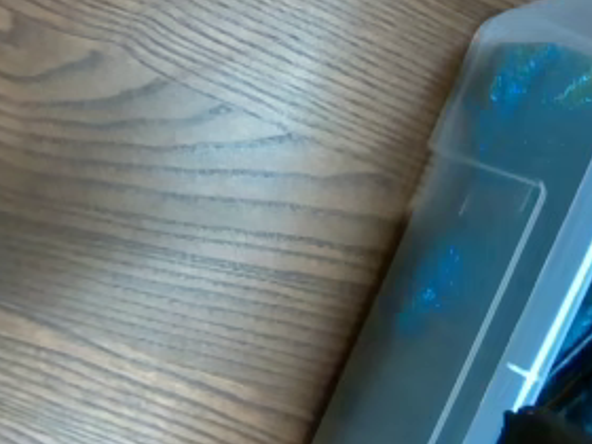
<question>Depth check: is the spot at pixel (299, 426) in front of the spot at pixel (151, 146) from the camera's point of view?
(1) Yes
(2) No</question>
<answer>2</answer>
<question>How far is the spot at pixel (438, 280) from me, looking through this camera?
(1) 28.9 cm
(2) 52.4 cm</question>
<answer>1</answer>
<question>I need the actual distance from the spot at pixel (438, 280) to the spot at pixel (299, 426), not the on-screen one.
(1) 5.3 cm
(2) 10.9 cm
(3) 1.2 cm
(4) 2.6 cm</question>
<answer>2</answer>
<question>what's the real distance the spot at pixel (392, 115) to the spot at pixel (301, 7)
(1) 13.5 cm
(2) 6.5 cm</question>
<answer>2</answer>
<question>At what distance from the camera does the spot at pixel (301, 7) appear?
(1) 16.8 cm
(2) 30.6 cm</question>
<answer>2</answer>
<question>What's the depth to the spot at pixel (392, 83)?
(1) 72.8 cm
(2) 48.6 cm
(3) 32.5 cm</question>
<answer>3</answer>
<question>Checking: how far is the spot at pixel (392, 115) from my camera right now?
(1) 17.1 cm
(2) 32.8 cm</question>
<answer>2</answer>
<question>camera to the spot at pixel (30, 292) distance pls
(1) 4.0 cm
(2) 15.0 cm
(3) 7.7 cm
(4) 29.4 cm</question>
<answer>4</answer>
